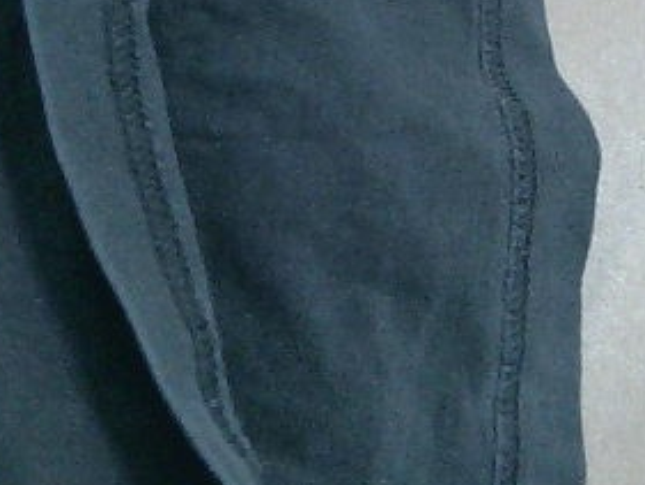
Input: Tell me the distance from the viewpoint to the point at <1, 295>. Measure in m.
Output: 0.176 m.
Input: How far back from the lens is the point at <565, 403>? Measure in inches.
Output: 8.4 in.
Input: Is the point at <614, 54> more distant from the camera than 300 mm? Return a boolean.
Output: False
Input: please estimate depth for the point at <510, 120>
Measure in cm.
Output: 21.9 cm.
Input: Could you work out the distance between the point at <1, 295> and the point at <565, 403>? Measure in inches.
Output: 4.3 in.
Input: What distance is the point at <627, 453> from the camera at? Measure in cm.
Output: 21.8 cm.
